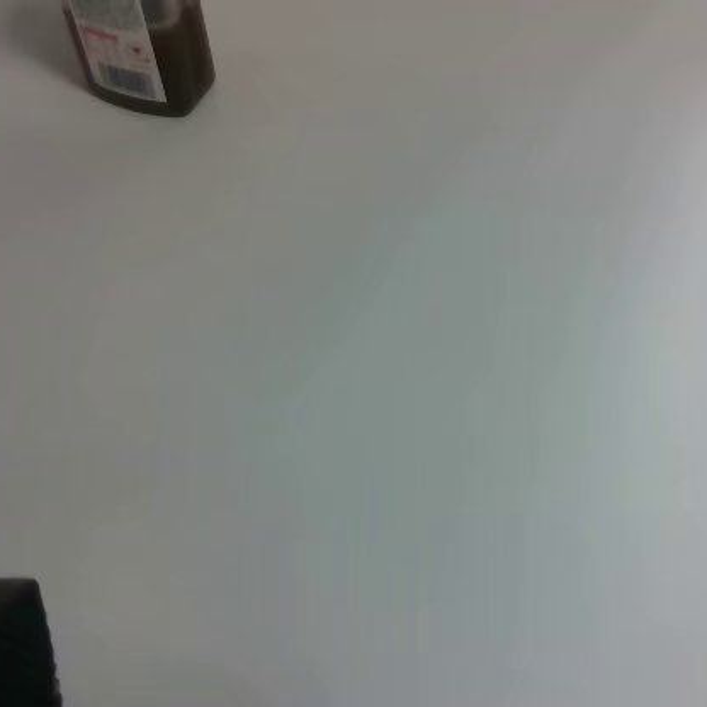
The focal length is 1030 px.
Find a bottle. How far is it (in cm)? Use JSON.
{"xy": [145, 51], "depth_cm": 46.7}
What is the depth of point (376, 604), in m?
0.34
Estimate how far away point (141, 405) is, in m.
0.39
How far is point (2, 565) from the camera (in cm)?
34.2
